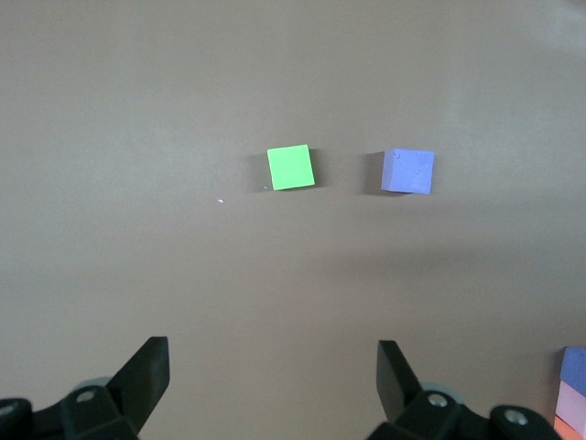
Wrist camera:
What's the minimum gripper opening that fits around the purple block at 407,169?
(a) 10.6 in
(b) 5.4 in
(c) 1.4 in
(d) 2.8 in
d
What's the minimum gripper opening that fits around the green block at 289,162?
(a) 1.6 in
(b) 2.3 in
b
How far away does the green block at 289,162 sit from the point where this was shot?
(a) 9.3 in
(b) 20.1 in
b
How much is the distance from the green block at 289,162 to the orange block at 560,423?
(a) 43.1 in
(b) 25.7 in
b
